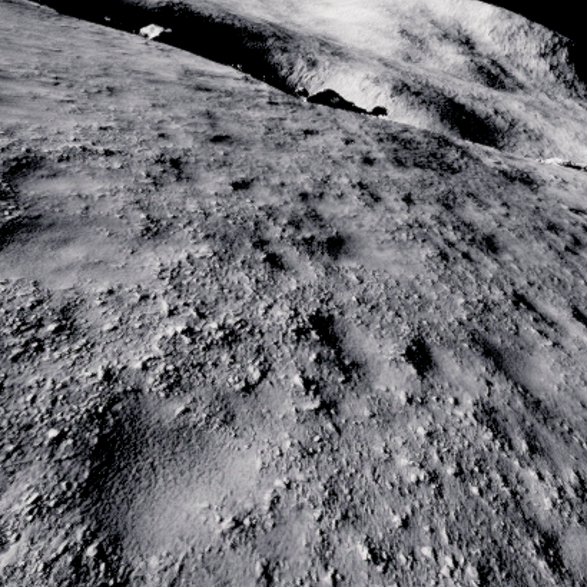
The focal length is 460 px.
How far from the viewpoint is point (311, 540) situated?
8.72 feet

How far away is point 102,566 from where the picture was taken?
2252 millimetres

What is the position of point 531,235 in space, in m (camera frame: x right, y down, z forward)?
(5.63, -1.39, 10.34)

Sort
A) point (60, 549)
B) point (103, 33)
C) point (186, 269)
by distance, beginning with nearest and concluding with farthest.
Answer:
1. point (60, 549)
2. point (186, 269)
3. point (103, 33)

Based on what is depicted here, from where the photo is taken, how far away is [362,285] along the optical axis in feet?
18.5

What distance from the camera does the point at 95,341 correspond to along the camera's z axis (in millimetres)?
3438

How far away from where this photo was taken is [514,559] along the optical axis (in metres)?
2.98

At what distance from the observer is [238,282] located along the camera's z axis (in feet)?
15.6

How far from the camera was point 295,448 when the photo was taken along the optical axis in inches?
124

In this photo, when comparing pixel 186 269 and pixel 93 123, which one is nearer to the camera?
pixel 186 269

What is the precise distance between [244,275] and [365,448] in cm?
229

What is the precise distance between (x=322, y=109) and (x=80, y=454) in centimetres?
1542

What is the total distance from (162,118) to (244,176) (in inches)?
108

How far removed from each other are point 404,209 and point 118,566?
316 inches

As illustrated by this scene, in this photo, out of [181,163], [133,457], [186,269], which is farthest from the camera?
[181,163]

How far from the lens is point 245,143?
30.9 ft

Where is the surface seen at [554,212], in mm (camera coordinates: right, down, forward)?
(7980, -2494, 13246)

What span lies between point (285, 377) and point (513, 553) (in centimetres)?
189

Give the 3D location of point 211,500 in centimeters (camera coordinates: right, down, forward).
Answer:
(-43, 110, 266)

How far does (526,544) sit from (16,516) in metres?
2.96

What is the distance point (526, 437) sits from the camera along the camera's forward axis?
410 cm

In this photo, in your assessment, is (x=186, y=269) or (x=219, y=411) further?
(x=186, y=269)
